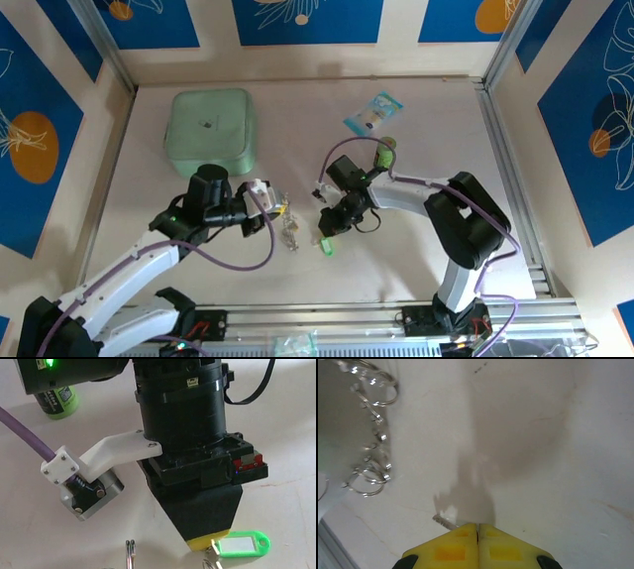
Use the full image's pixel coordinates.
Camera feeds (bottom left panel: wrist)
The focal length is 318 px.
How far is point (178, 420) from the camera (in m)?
0.193
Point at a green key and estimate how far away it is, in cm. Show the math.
Position in the image: (241, 544)
Edge pixels: (241, 532), (243, 557)
Span in the image = √((243 - 241)² + (557 - 532)²) = 25 px
Physical span ≈ 2.2 cm
Depth = focal length · physical span / span in the image = 318 · 2.2 / 25 = 28.0 cm
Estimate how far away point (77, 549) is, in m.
0.302
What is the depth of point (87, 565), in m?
0.291
